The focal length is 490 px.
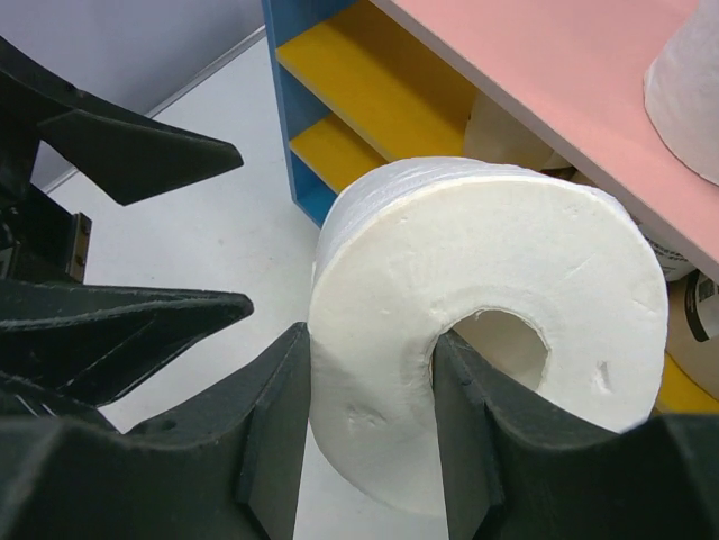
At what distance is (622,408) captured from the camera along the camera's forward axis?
0.142 metres

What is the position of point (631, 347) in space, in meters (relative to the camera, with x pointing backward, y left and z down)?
(-0.135, -0.078, 0.022)

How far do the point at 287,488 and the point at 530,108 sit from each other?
236mm

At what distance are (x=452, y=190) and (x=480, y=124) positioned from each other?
0.257 meters

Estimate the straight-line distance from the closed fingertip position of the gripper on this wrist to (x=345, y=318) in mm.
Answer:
19

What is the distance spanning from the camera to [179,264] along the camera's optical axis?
65.0 cm

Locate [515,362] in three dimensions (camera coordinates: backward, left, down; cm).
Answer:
(-14.5, -4.7, 2.8)

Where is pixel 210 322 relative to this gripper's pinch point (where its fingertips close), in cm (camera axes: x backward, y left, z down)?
(-5.8, 6.6, 0.4)

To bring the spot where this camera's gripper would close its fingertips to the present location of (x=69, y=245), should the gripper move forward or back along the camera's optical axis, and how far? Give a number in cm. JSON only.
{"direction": "forward", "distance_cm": 9.9}

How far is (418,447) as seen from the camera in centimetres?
14.3

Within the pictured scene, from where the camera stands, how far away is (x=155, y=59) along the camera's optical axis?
733 mm

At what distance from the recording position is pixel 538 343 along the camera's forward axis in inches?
5.40

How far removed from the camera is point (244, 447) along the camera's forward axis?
6.9cm

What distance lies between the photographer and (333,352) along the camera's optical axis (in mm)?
135

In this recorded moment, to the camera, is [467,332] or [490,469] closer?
[490,469]

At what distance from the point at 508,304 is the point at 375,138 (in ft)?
0.998

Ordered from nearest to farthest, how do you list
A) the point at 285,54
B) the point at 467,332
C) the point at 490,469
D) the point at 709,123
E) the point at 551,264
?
the point at 490,469 < the point at 551,264 < the point at 467,332 < the point at 709,123 < the point at 285,54

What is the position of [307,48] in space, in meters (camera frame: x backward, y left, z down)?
(-0.442, 0.047, -0.200)

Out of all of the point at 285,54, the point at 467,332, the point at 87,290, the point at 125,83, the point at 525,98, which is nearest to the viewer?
the point at 467,332

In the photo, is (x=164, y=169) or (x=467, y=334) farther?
(x=164, y=169)

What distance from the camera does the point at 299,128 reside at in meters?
0.561

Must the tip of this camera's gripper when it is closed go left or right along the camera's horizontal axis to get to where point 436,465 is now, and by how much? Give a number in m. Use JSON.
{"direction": "right", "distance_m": 0.020}

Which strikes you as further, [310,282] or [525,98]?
[310,282]

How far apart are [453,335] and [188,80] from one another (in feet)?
2.680

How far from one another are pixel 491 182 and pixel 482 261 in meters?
0.020

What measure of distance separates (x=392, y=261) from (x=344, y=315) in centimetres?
2.0

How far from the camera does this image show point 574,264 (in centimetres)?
12.7
